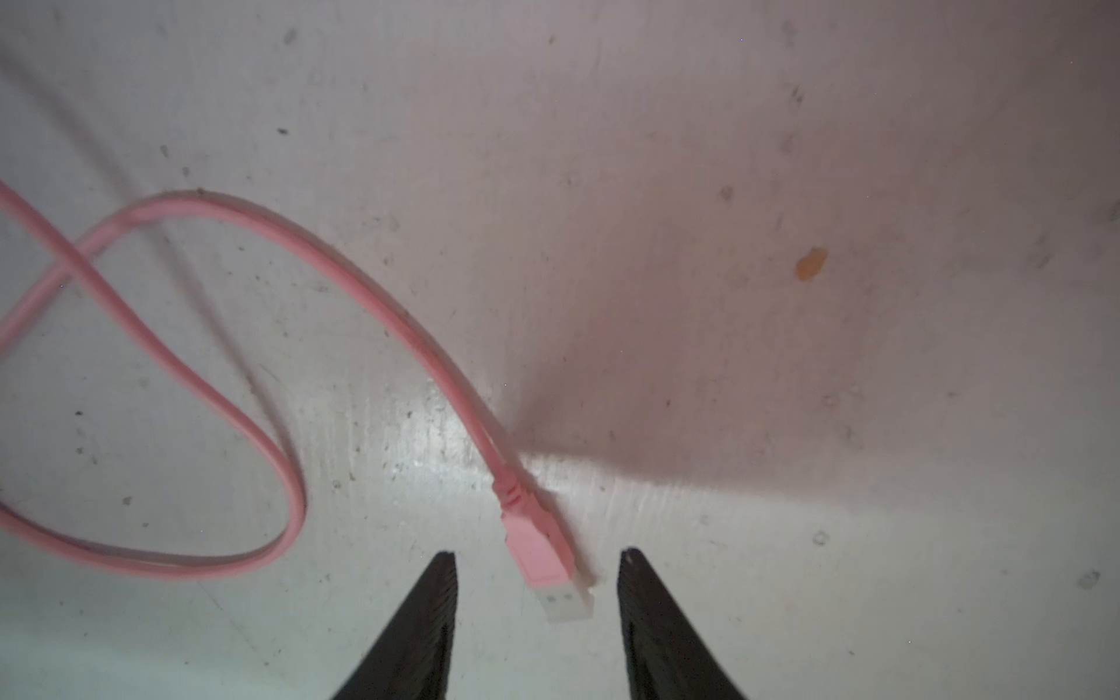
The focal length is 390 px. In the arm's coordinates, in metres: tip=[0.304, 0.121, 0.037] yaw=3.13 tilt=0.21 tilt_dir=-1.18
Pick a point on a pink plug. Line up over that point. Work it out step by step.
Pink plug: at (532, 549)
Going straight down, the gripper lands at: (540, 504)
Error right in the image ≈ -0.002 m
Error up in the image ≈ -0.015 m
Image right, in the arm's axes = (cos(yaw), sin(yaw)) = (cos(3.13), sin(3.13)) = (-1.000, 0.012)
Image up, in the arm's axes = (-sin(yaw), cos(yaw)) = (-0.012, -1.000)
Move = error right × image right + error up × image up = -0.002 × (-1.000, 0.012) + (-0.015) × (-0.012, -1.000) = (0.002, 0.015) m
New position = tip + move = (0.304, 0.121) + (0.002, 0.015) = (0.306, 0.136) m
Length of the move = √(0.002² + 0.015²) = 0.015 m
Lined up already (within 0.02 m)? 0.015 < 0.02, so yes
